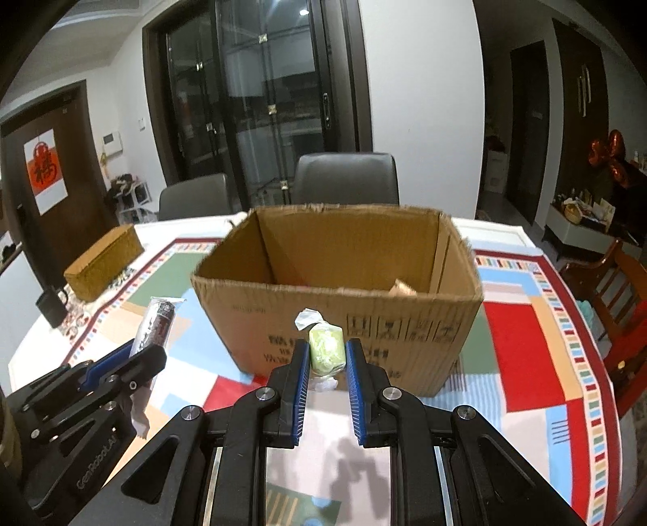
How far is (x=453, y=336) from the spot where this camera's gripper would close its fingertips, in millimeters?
97

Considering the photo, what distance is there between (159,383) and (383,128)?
1.311m

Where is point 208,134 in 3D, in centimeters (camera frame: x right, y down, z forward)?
(-85.0, -103.4, 142.2)

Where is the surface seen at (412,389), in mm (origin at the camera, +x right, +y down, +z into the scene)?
(85, 110, 221)

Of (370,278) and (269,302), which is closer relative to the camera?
(269,302)

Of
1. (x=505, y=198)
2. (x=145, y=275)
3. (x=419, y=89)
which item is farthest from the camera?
(x=505, y=198)

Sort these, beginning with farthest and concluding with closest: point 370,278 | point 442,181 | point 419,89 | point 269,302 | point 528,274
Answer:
point 442,181 → point 419,89 → point 528,274 → point 370,278 → point 269,302

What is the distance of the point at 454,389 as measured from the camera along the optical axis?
23.6cm

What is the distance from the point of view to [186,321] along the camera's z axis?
0.364m

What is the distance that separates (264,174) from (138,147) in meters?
1.199

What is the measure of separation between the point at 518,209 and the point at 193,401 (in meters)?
3.367

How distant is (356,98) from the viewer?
3.289 feet

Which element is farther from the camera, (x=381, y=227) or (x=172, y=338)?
(x=172, y=338)

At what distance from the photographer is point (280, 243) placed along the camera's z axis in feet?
1.050

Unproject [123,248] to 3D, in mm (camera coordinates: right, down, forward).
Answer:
(-586, -87, 539)

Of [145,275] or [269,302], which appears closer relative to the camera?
[269,302]

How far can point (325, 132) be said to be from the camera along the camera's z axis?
123.0 cm

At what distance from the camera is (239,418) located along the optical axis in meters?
0.061

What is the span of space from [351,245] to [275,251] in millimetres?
103

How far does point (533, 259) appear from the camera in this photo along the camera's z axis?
40.3 centimetres

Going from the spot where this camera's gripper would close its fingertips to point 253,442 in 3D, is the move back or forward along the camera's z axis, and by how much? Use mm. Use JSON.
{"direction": "back", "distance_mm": 77}

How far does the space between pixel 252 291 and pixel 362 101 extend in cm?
123.7

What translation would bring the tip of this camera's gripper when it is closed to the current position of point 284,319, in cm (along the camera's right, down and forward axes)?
(-3.3, -0.6, 5.8)

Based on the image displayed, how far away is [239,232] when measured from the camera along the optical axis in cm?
26.7

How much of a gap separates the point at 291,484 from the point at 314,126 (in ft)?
4.984

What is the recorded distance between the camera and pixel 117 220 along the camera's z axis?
161.4 centimetres

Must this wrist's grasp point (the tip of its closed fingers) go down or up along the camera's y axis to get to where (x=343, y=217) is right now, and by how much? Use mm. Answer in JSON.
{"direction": "up", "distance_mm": 107}
